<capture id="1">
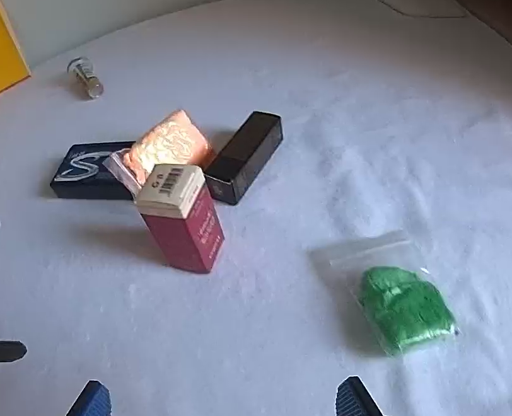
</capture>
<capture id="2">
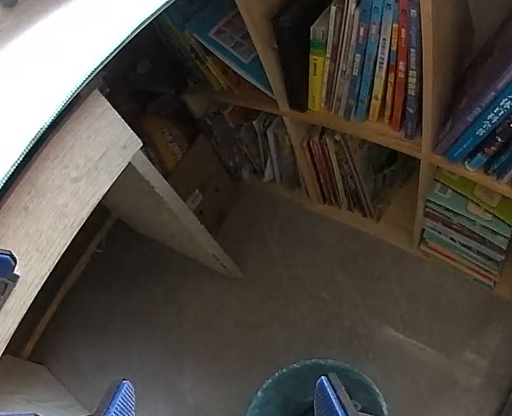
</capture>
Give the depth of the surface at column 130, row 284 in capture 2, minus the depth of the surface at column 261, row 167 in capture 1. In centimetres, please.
80.3 centimeters
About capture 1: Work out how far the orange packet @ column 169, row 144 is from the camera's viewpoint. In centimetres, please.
27.7 centimeters
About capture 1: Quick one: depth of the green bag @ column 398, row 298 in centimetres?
19.9 centimeters
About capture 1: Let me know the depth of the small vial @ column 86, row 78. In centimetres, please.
40.4 centimeters
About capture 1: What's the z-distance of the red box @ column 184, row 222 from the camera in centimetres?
19.7 centimeters
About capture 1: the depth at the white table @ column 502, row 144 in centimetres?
28.8 centimeters
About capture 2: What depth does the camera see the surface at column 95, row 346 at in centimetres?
100.6 centimeters
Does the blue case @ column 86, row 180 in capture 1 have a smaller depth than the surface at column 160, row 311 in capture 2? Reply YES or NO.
YES
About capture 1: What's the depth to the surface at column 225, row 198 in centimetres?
26.9 centimeters
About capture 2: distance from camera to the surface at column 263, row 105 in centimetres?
79.7 centimeters
